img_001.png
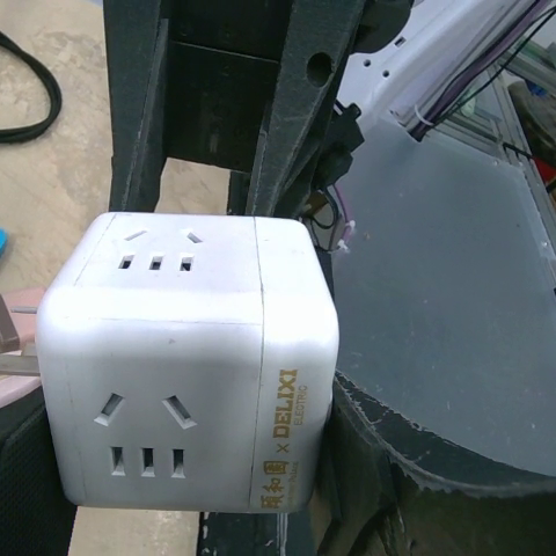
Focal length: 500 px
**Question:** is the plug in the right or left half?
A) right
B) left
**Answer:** B

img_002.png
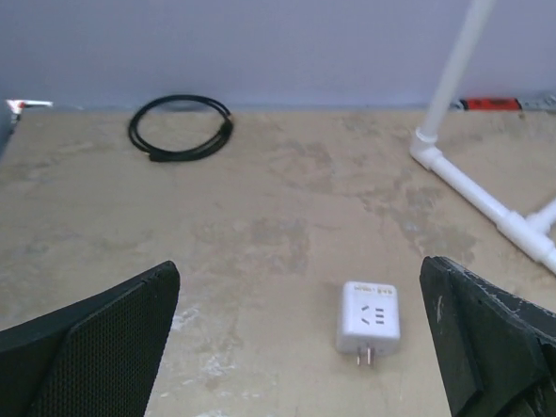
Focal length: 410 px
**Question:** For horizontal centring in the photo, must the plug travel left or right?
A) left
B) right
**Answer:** A

